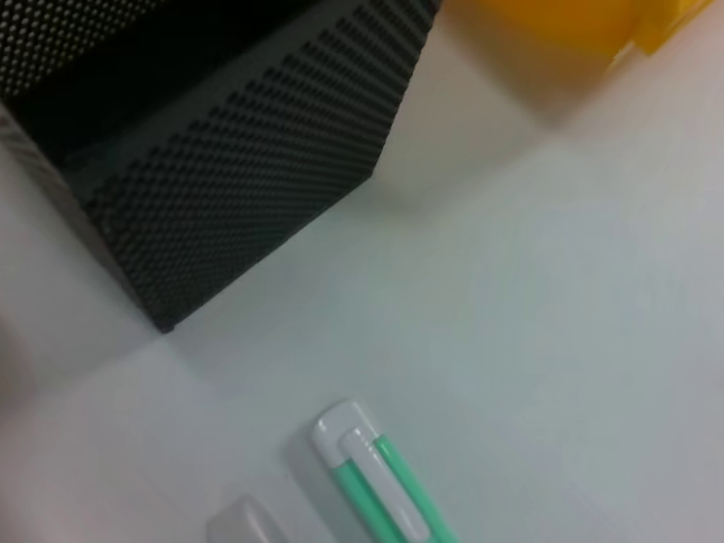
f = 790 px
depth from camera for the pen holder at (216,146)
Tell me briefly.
Approximately 12 centimetres.

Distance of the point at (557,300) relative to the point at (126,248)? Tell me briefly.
Looks like 13 centimetres.

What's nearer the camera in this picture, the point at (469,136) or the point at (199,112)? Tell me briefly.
That would be the point at (199,112).

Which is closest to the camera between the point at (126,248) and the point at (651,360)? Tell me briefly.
I'd say the point at (126,248).

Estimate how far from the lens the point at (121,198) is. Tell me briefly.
Roughly 11 centimetres.

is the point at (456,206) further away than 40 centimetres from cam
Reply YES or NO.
NO

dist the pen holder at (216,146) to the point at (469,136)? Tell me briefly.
Roughly 12 centimetres.

